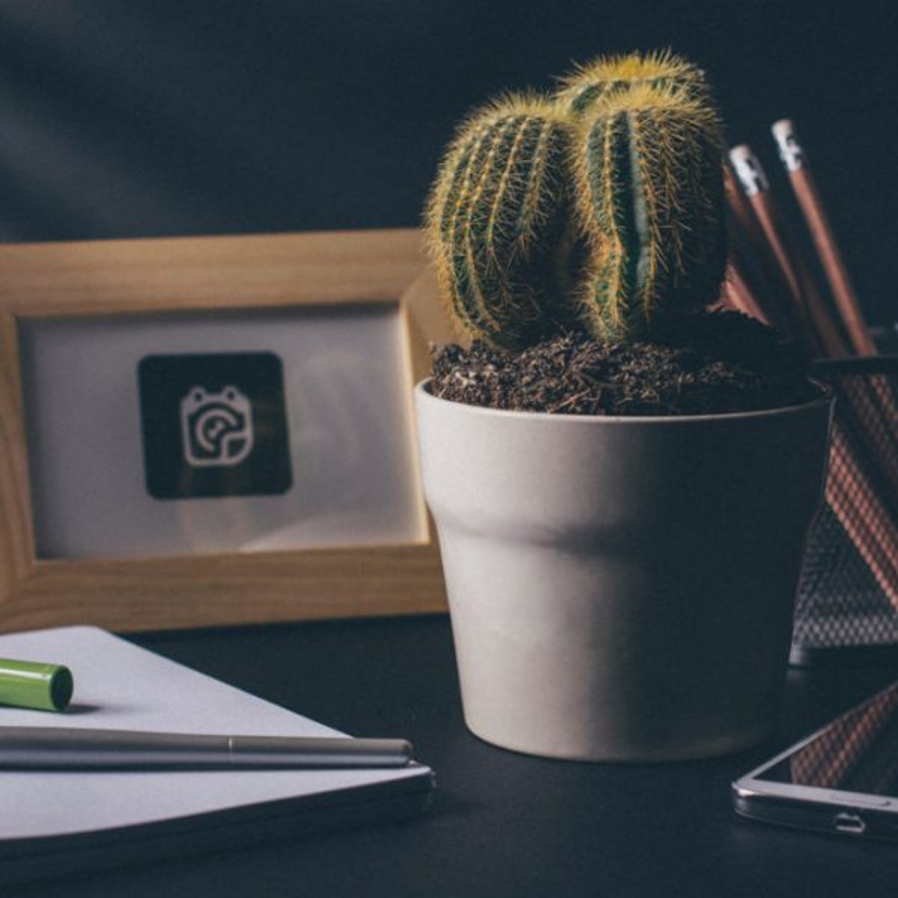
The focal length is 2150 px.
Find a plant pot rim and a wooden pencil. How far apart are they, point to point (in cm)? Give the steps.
Plant pot rim: pixel (624, 419), depth ~ 60.6 cm
Wooden pencil: pixel (856, 401), depth ~ 72.4 cm
Gap across the image ~ 8.8 cm
Depth gap = 72.4 - 60.6 = 11.8 cm
Straight-line distance = sqrt(gap across the image**2 + depth gap**2) = sqrt(8.8**2 + 11.8**2) = 14.7 cm
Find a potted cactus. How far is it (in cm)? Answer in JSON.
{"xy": [612, 431], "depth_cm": 60.6}
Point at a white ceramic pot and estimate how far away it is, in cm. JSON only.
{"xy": [621, 570], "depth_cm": 62.0}
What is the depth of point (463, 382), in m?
0.641
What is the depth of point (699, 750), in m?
0.636
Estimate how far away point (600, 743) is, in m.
0.632
